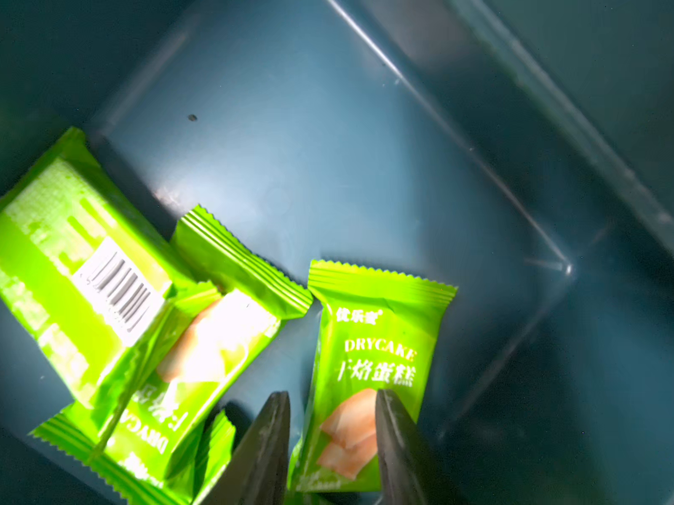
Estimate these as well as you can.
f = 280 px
depth at the drawer at pixel (338, 131): 11.4 cm
d(the surface at (331, 152), the drawer at pixel (338, 131)): 0.8 cm
Euclidean the surface at (160, 155)–the surface at (342, 128): 7.0 cm
